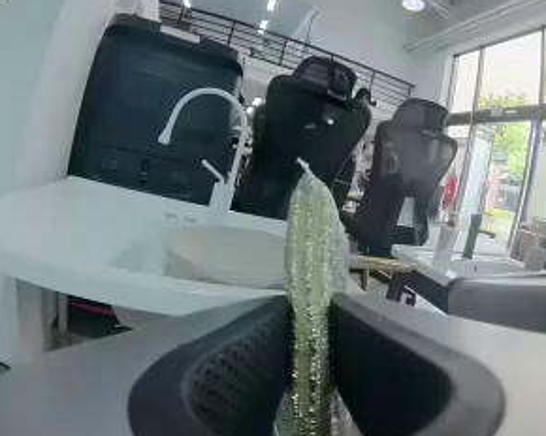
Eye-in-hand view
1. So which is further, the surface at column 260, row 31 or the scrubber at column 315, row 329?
the surface at column 260, row 31
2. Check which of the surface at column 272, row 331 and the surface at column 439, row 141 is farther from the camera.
the surface at column 439, row 141
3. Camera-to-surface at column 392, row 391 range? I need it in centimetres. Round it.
approx. 8 centimeters
